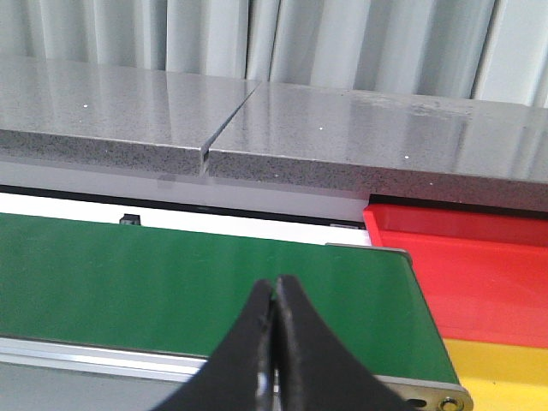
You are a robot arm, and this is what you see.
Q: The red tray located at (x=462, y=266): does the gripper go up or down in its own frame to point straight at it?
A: In gripper coordinates, pointing straight at the red tray located at (x=462, y=266) requires the gripper to move down.
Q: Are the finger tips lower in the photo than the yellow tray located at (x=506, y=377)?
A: No.
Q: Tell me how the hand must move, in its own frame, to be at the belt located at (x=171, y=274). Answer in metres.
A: In the gripper frame, the offset from the fingertips to the belt located at (x=171, y=274) is 0.082 m to the left, 0.103 m down and 0.190 m forward.
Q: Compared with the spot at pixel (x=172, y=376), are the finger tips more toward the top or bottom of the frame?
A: The finger tips are nearer the top of the frame than the spot at pixel (x=172, y=376).
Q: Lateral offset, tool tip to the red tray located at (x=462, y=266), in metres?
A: Probably 0.220 m to the right.
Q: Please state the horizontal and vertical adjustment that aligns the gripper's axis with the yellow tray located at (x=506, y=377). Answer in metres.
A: You'd move 0.185 m to the right and 0.185 m down.
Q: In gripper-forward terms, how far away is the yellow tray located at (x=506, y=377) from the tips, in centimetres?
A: 17.2 cm ahead.
